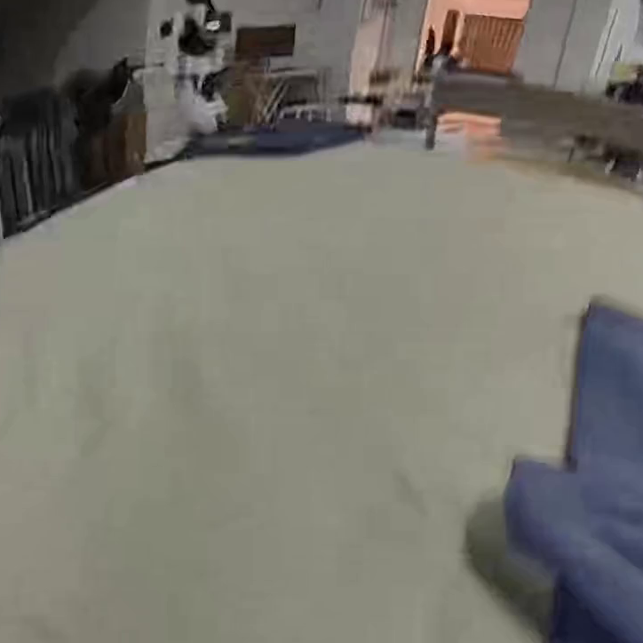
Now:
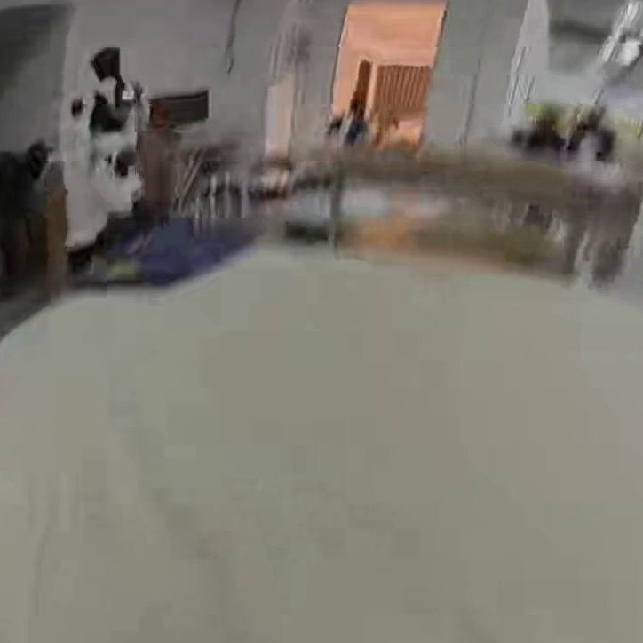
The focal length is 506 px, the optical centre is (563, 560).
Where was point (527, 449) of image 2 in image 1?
out of view
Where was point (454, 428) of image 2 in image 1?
[581, 250]
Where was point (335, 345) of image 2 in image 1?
[464, 191]
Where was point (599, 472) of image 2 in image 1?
out of view
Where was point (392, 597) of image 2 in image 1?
[536, 324]
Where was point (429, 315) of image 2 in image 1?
[547, 190]
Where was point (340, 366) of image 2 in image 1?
[472, 202]
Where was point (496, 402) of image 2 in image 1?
[616, 245]
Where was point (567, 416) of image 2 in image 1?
out of view
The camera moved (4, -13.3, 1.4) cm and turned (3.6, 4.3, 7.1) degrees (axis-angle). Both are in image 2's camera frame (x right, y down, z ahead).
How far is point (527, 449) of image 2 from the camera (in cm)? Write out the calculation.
Same point in image 1: out of view, so can't triangulate
Depth by eye ≈ 37.8 cm
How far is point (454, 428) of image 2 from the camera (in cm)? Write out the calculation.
Same point in image 1: (581, 250)
Lens distortion: too large to triangulate
Depth by eye ≈ 37.6 cm
